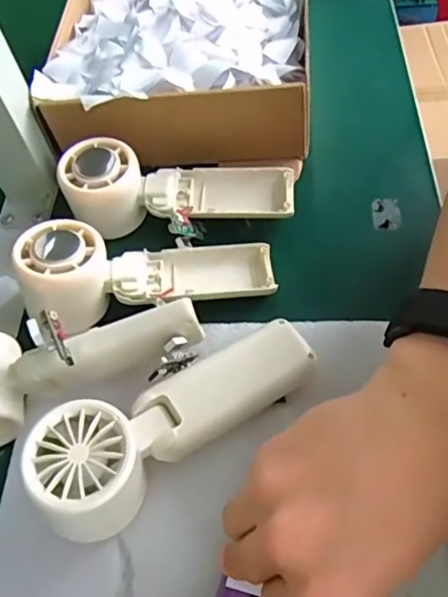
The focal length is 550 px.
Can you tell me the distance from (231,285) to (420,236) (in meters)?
0.140

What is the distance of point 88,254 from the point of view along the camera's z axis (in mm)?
348

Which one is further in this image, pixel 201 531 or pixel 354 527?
pixel 201 531

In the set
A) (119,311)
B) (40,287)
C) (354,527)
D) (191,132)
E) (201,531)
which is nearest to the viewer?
(354,527)

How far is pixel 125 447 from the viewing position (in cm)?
27.4

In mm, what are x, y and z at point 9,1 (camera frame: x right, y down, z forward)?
(-310, -428, 766)

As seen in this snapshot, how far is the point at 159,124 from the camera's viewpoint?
1.333 feet

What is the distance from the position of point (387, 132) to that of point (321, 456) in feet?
1.068

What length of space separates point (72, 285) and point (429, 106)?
936 millimetres

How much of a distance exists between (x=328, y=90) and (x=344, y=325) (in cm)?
22.6

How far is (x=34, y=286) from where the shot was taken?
1.089 feet

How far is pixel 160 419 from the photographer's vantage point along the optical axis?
0.299 meters

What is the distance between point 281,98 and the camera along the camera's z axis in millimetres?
383

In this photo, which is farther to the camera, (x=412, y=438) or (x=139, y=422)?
(x=139, y=422)

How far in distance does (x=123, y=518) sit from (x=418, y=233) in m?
0.268

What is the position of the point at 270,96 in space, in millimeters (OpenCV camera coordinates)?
(33, -144, 382)

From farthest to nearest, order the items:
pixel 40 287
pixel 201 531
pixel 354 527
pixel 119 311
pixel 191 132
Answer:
pixel 191 132, pixel 119 311, pixel 40 287, pixel 201 531, pixel 354 527

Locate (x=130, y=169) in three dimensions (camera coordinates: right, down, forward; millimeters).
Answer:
(-66, -92, 386)

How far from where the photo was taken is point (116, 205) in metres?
0.386

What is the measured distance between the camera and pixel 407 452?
0.210 m

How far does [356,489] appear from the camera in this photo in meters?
0.204

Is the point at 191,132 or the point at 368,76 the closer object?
the point at 191,132

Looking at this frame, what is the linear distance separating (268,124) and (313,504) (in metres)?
0.289
